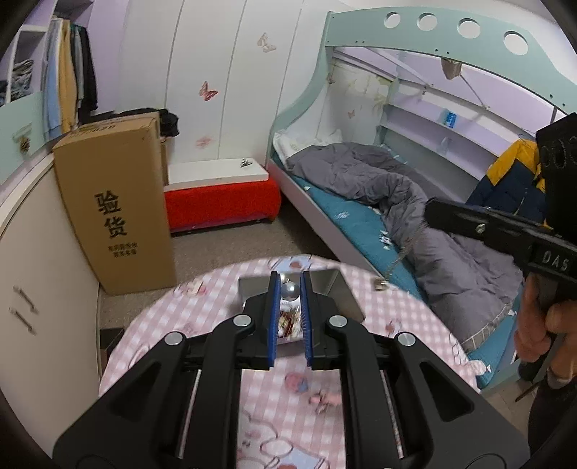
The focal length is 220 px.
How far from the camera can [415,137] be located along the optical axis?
5.404 feet

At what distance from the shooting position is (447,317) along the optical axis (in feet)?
1.912

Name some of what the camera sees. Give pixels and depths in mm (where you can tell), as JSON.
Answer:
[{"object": "thin chain", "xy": [397, 260]}, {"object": "silver bead", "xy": [290, 291], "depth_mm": 126}, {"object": "red bench", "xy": [224, 202], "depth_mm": 1328}, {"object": "round pink-checked table", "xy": [202, 299], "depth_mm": 296}, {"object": "open metal tin", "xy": [339, 292], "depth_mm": 304}, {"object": "tall cardboard box", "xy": [115, 202], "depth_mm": 664}]

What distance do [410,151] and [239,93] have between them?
1563mm

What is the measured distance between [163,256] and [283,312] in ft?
2.850

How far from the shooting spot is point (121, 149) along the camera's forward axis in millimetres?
569

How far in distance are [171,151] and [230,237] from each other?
2.374 ft

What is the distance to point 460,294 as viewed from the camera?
0.584 metres

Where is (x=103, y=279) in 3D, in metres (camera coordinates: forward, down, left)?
(0.793, 0.280, 0.934)

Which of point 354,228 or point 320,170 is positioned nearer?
point 354,228

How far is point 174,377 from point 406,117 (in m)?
2.251

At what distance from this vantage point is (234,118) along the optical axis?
54.08 inches

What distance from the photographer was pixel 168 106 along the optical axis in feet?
3.633

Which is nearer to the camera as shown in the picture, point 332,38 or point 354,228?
point 354,228

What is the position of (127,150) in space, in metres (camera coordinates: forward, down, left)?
(0.583, -0.249, 0.559)

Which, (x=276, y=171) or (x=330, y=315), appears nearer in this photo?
(x=330, y=315)

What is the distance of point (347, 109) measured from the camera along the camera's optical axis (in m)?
1.715

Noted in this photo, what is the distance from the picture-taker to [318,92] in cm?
149.4
